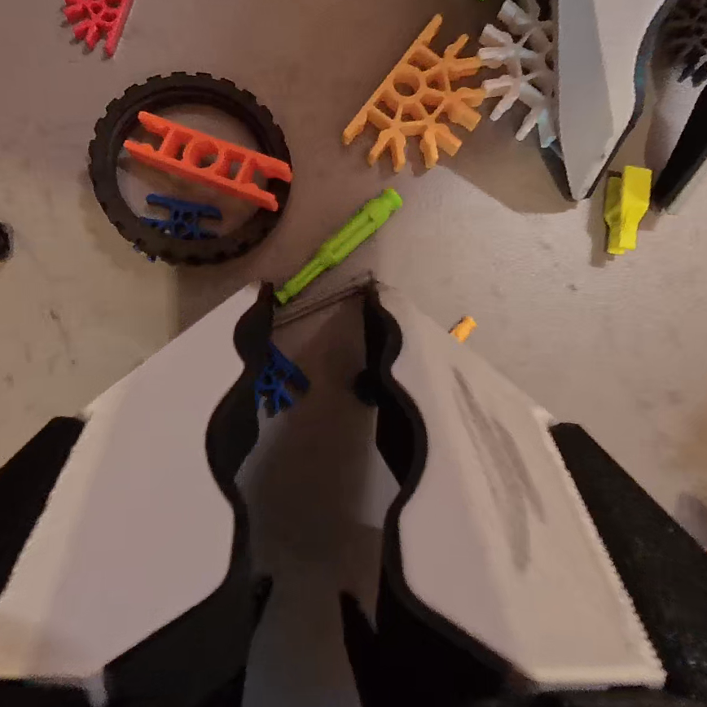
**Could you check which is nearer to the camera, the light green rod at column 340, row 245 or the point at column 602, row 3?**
the point at column 602, row 3

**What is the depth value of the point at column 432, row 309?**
0.158 metres

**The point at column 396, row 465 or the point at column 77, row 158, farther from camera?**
the point at column 77, row 158

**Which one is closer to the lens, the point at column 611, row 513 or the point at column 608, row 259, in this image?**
the point at column 611, row 513

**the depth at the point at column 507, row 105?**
0.159 metres

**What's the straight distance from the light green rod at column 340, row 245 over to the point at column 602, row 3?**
0.069 metres

